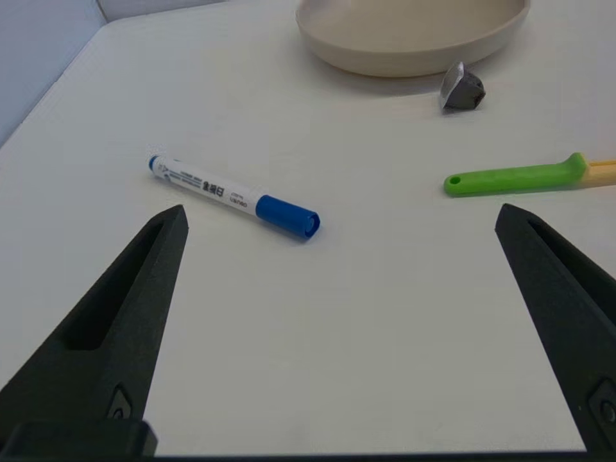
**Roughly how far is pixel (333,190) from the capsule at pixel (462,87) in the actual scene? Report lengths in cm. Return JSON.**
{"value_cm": 12.3}

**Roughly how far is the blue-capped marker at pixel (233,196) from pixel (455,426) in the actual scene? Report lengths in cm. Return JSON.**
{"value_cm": 18.1}

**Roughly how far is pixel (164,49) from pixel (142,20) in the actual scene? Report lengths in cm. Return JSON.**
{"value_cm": 11.9}

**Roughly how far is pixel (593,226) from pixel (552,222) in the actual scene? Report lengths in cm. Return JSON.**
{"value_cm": 2.0}

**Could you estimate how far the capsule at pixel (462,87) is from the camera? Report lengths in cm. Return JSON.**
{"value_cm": 29.7}

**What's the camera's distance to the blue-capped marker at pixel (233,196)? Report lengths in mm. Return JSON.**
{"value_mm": 269}

